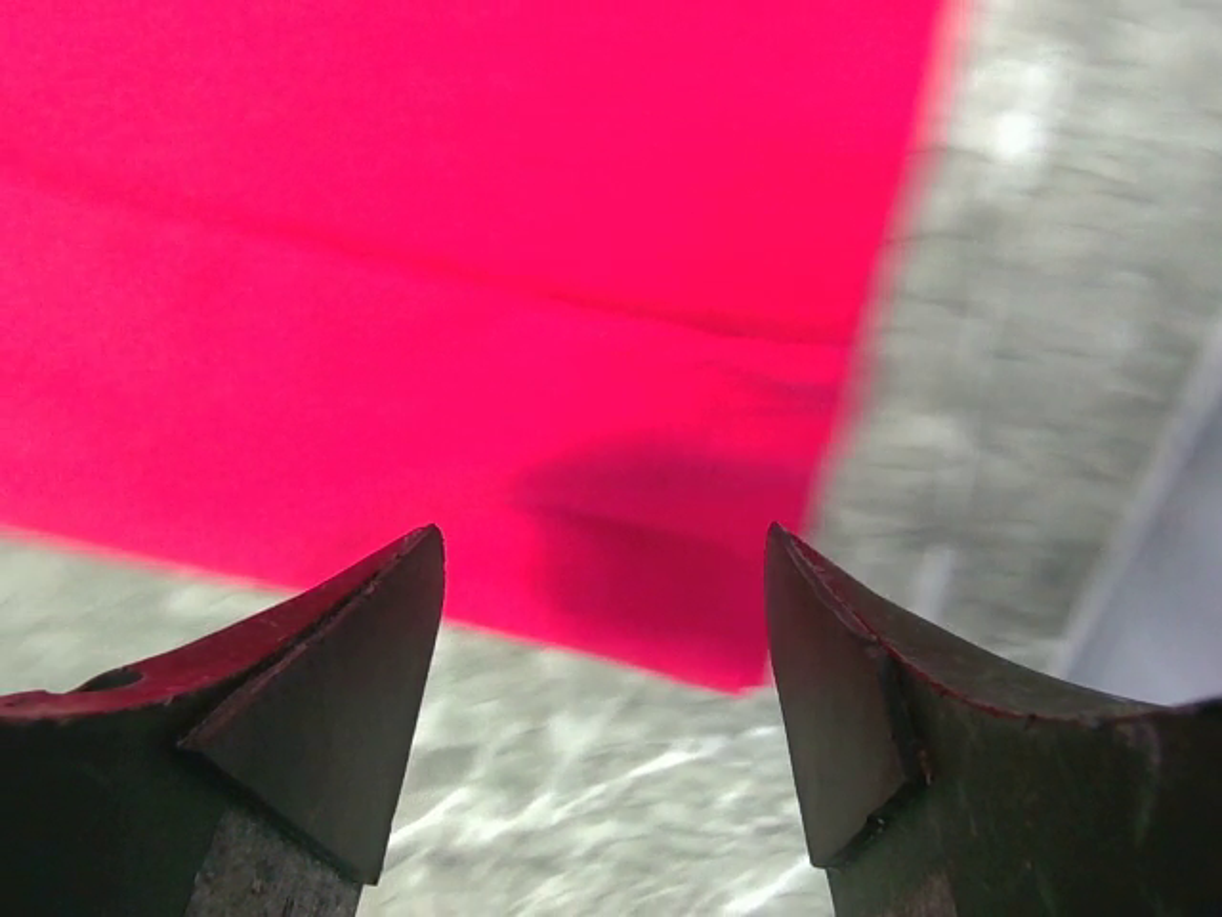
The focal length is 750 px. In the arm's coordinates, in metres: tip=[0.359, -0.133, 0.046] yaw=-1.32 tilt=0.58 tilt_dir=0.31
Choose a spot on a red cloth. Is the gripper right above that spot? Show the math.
Red cloth: pixel (363, 272)
Going straight down, the gripper lands at: (610, 497)
Gap right in the image ≈ -0.054 m
Gap up in the image ≈ 0.053 m
Image right, in the arm's axes = (cos(yaw), sin(yaw)) = (cos(-1.32), sin(-1.32)) = (0.248, -0.969)
Image up, in the arm's axes = (-sin(yaw), cos(yaw)) = (0.969, 0.248)
Move = gap right × image right + gap up × image up = -0.054 × (0.248, -0.969) + 0.053 × (0.969, 0.248) = (0.038, 0.065) m
Goal = tip + move = (0.359, -0.133) + (0.038, 0.065) = (0.397, -0.068) m
Length of the move = √(0.038² + 0.065²) = 0.075 m
Lined up (within 0.02 m)? 0.075 ≥ 0.02, so no
